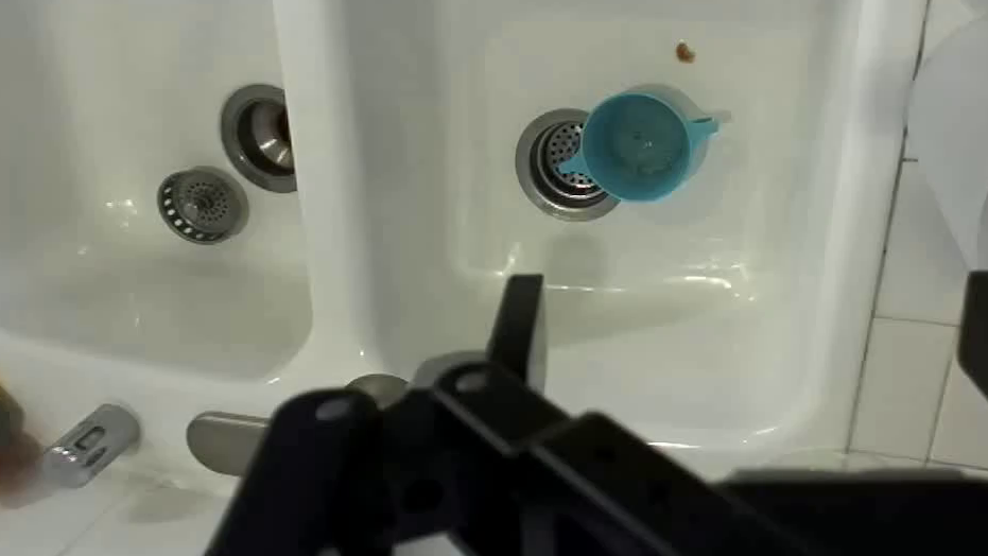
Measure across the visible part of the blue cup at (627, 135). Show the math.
Physical size ≈ 10.6 cm
Edge pixels: (588, 113), (694, 173)
Size in the image = √((694 − 588)² + (173 − 113)²) = 122 px
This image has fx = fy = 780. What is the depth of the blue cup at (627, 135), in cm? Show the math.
Depth = focal length × physical size / size in the image = 780 × 10.6 / 122 = 67.8 cm
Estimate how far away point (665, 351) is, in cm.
69.9
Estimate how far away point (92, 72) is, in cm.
79.6
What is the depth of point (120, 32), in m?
0.775
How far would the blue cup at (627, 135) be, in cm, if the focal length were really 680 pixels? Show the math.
Depth = focal length × physical size / size in the image = 680 × 10.6 / 122 = 59.1 cm
